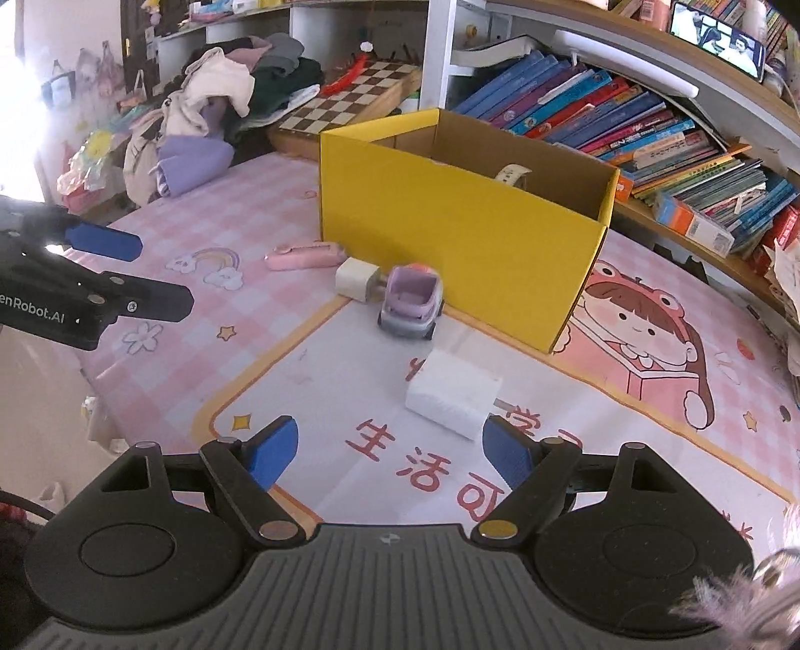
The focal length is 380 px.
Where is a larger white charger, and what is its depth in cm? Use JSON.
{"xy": [453, 400], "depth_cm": 21.0}
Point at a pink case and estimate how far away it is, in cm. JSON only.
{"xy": [305, 255], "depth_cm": 32.9}
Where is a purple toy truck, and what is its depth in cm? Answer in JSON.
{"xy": [411, 303], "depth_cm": 27.2}
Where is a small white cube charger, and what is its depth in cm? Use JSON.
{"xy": [354, 278], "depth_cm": 29.5}
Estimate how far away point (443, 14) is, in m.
0.420
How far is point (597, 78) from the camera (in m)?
0.418
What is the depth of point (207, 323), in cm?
27.9
